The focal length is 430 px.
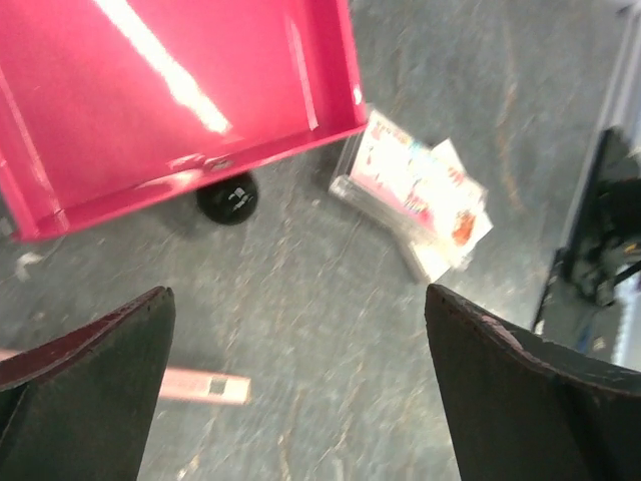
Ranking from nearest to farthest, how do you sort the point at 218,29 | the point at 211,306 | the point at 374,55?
the point at 218,29 < the point at 211,306 < the point at 374,55

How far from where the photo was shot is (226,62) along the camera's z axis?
0.21 metres

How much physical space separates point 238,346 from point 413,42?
0.27 meters

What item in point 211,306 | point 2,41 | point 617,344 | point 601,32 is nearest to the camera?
point 2,41

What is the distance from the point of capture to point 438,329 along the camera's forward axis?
0.440 ft

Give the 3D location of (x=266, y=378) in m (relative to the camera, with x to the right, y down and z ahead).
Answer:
(-0.031, 0.078, 0.245)

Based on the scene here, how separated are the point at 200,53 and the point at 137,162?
61 mm

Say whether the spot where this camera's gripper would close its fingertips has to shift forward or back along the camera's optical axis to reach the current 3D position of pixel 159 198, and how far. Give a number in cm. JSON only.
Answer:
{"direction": "forward", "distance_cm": 2.6}

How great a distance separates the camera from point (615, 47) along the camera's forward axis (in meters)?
0.52

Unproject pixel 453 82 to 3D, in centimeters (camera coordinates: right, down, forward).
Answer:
(10.9, -13.0, 36.1)

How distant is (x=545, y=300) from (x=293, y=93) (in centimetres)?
29.3

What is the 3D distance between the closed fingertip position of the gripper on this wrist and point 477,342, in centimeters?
6.3

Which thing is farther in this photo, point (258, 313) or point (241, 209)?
point (258, 313)

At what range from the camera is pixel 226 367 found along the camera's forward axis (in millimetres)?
234

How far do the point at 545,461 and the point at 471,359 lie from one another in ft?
0.11

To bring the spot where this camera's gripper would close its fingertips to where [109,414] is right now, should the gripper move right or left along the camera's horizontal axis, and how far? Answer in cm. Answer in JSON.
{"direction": "left", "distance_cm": 4.0}

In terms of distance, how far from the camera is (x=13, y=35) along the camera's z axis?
163 millimetres

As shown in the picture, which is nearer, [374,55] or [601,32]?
[374,55]

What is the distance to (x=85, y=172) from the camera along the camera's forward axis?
0.599 ft

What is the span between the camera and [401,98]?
0.33 metres

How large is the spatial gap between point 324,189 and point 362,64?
0.336ft

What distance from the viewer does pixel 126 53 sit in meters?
0.19

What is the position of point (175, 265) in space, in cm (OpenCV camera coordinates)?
(-7.7, 1.3, 22.7)

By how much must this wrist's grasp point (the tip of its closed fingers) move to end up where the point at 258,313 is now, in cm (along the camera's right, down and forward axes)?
(-2.8, 2.3, 9.8)

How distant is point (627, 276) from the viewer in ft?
1.44

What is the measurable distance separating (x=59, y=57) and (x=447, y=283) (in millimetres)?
276

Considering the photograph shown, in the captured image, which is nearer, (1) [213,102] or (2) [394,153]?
(1) [213,102]
